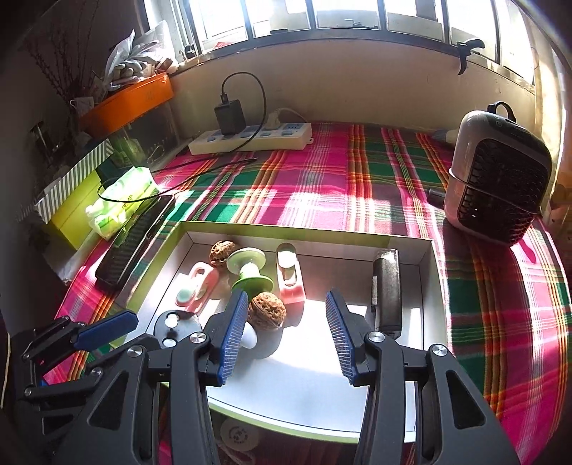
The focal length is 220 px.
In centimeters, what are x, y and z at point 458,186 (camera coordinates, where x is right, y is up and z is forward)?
(17.0, 5.3, 16.0)

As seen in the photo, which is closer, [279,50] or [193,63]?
[279,50]

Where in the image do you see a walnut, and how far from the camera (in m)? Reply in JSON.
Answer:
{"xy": [267, 310], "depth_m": 0.150}

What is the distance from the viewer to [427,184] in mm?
252

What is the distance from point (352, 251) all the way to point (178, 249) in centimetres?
17.5

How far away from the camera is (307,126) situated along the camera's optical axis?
14.29 inches

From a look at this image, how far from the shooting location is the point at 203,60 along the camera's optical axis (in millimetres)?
377

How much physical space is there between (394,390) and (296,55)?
514 mm

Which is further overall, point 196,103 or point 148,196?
point 196,103

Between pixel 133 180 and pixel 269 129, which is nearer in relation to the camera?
pixel 133 180

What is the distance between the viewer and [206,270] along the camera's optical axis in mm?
186

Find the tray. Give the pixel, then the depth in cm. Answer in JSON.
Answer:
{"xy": [434, 286], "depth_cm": 13.3}

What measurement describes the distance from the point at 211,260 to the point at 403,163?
0.304m

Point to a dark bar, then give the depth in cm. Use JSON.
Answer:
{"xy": [386, 290], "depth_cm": 14.0}

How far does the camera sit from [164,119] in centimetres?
44.9

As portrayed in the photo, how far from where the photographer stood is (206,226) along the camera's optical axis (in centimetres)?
20.9

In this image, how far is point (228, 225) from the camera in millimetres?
200

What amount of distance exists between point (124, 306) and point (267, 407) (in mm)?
192

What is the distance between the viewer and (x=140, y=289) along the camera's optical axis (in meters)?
0.165

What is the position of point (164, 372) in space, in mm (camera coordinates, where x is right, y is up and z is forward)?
(-44, -49, 62)
